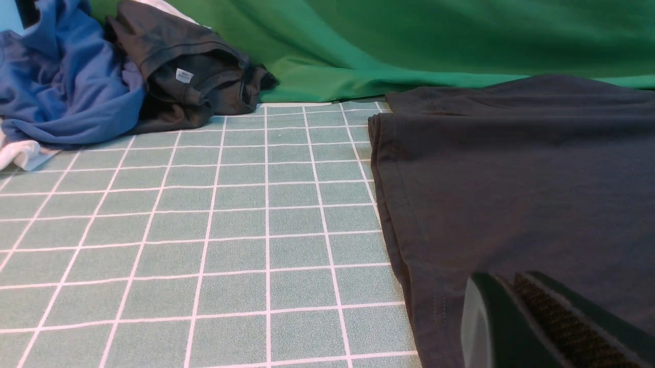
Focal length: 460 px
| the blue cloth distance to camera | 0.486 metres |
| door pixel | Not visible |
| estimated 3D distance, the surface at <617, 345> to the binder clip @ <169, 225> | Binder clip not found |
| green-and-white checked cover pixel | <204, 229> |
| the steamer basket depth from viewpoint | Not in the image |
